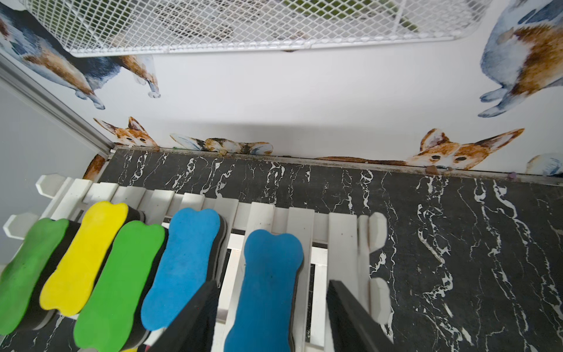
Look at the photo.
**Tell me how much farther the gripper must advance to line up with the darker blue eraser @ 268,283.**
Around 19 millimetres.

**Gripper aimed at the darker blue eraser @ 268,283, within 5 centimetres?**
Yep.

